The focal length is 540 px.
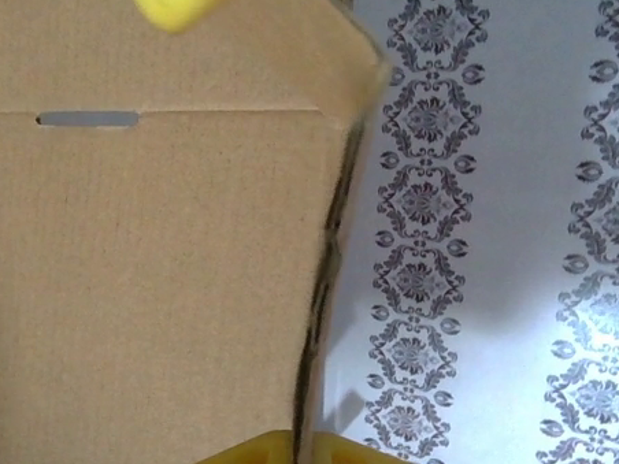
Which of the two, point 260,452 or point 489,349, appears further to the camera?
point 489,349

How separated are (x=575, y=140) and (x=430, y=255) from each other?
12.2 cm

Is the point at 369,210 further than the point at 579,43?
Yes

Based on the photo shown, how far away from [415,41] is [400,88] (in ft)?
0.106

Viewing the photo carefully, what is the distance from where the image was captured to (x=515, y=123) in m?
0.361

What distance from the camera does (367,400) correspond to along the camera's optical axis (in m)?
0.446

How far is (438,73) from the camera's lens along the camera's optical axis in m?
0.380

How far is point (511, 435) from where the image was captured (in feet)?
1.283

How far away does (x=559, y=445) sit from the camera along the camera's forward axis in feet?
1.230

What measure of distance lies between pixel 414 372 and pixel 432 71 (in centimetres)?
22.6

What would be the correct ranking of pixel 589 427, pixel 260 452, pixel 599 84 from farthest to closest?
pixel 589 427 → pixel 599 84 → pixel 260 452

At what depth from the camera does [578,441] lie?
0.369 m

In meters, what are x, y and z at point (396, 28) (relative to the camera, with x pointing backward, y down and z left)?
(-0.390, -0.144, -0.061)

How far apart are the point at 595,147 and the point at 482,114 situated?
7.2 cm

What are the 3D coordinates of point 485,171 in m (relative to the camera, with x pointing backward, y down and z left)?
(-0.375, -0.041, -0.120)

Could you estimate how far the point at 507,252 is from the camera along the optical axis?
37.5 centimetres

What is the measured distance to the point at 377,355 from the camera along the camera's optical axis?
17.14 inches

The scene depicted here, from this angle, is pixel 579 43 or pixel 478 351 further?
pixel 478 351

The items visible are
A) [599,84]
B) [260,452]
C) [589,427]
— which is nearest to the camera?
[260,452]

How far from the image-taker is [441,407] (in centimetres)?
41.5

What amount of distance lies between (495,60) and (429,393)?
24.6cm

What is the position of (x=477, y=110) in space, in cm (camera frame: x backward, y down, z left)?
(-37.2, -8.2, -11.3)

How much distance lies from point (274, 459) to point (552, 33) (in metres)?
0.345
